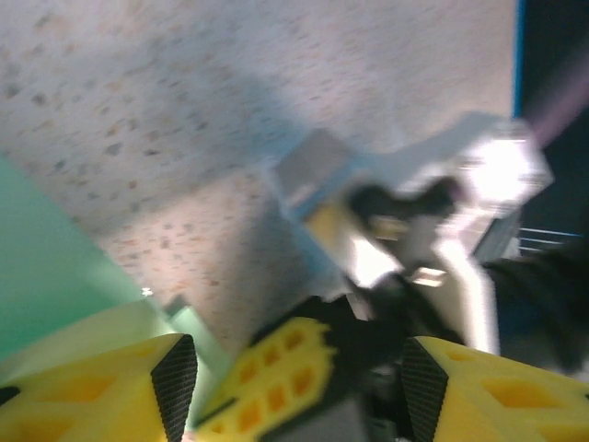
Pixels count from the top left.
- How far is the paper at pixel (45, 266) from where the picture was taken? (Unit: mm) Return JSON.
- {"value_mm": 97}
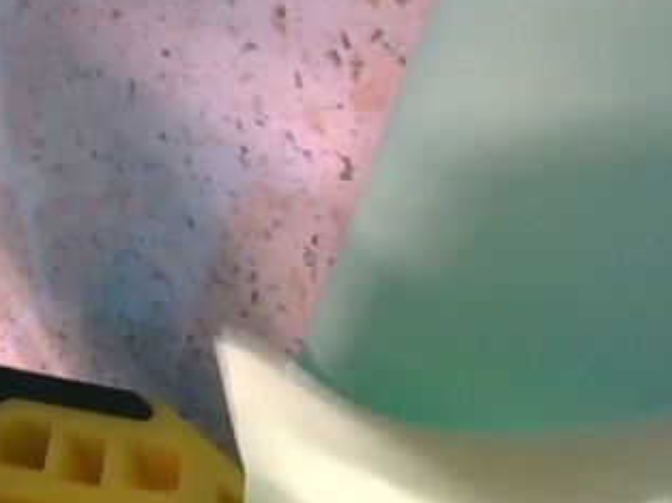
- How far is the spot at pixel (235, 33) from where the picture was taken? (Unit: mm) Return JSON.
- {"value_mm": 136}
